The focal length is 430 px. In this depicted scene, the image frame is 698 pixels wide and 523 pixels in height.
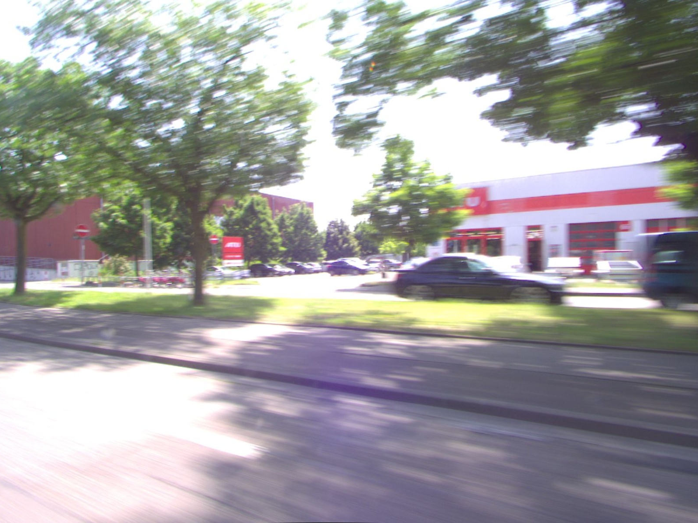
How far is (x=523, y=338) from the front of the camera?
7352 mm

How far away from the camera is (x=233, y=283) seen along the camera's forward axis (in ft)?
88.4

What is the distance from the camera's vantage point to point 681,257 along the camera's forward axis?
1069 centimetres

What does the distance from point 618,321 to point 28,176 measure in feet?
66.4

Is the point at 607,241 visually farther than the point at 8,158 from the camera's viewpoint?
Yes

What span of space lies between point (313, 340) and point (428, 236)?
13.5 m

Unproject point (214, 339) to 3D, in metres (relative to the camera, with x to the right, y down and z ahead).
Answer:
(-2.59, 1.45, 8.11)

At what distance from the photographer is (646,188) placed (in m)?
29.0

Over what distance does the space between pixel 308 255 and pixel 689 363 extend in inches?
2167

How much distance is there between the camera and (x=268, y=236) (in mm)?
49547

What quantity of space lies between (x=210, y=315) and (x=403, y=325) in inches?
209

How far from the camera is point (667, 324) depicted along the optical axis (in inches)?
315

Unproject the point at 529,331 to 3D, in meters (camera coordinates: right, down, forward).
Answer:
(3.13, 1.18, 7.64)

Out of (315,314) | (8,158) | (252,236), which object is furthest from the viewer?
(252,236)

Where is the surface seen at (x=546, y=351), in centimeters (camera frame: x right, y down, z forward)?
(297, 131, 664)

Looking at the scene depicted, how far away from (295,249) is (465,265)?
47594 millimetres

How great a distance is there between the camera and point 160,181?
42.6 feet

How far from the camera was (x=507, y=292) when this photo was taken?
1121 centimetres

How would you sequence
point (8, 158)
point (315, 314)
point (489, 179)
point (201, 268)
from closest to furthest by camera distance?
point (315, 314), point (201, 268), point (8, 158), point (489, 179)

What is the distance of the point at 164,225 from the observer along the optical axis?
33914mm

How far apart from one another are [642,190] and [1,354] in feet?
111

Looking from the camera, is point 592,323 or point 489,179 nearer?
point 592,323
